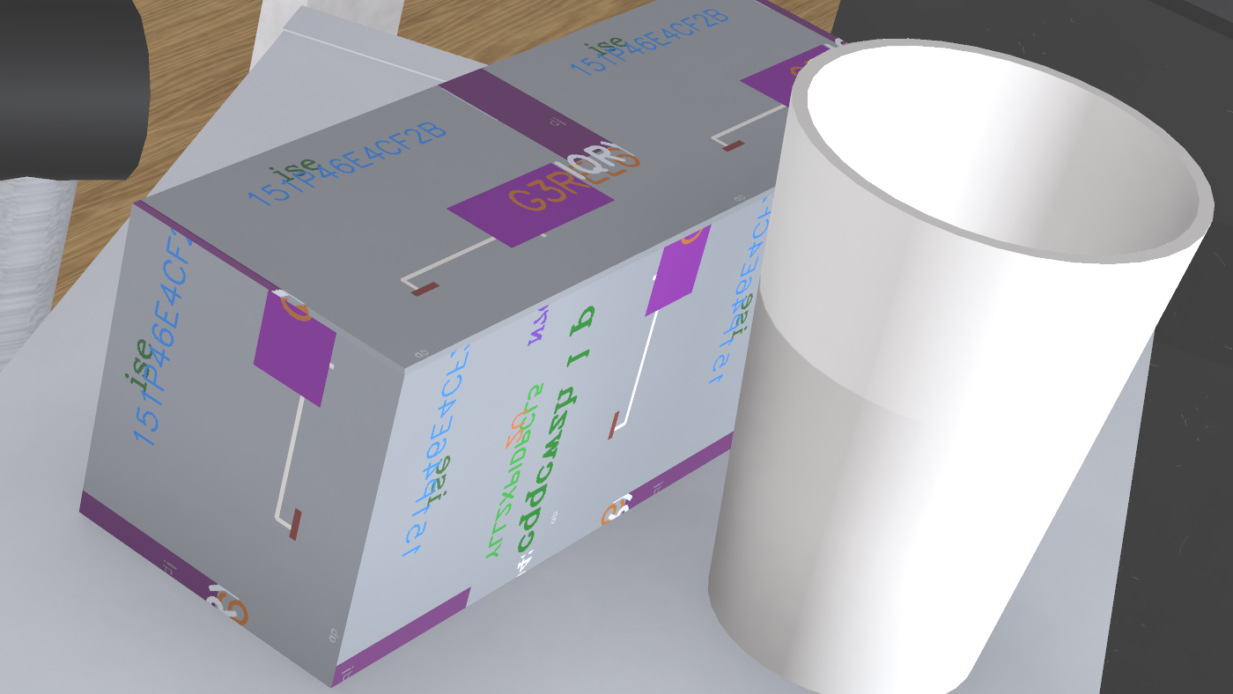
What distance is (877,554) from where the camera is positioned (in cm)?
58.6

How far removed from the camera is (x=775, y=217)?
58.1 cm

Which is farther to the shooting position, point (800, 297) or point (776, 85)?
point (776, 85)

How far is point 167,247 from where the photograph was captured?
0.563m

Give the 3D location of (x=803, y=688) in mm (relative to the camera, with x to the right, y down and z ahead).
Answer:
(38, 69, 610)

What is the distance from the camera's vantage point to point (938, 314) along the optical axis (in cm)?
55.2

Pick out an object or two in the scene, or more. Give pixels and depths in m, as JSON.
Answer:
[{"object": "cup", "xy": [933, 350], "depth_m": 0.556}]

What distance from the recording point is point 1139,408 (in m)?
0.736

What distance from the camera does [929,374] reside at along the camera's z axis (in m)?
0.560

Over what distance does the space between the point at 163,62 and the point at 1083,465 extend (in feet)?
10.634

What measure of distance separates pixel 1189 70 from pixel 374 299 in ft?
3.496

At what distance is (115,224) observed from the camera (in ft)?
11.479

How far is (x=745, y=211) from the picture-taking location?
0.621 m

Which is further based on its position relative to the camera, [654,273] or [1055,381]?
[654,273]

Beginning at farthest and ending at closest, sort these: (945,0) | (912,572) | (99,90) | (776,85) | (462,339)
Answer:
(945,0), (99,90), (776,85), (912,572), (462,339)

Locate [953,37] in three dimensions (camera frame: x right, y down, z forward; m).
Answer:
(0.180, -0.166, 1.625)

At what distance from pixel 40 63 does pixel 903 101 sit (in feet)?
1.079

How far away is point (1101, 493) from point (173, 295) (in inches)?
9.42
